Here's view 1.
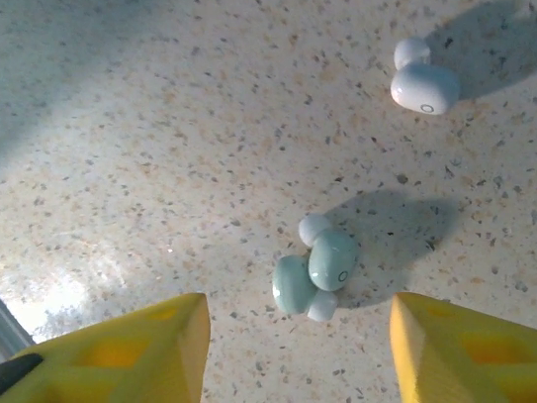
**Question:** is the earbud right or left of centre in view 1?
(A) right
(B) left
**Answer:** A

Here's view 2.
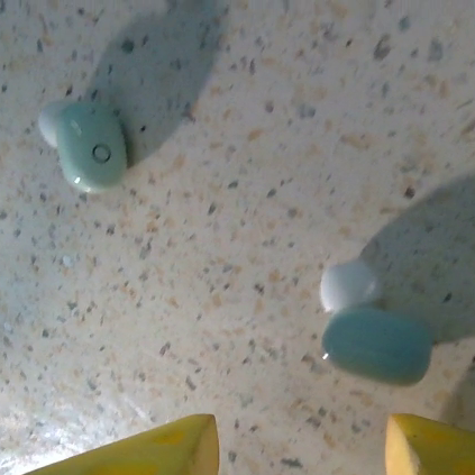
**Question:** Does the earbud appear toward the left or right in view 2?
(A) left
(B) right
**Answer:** A

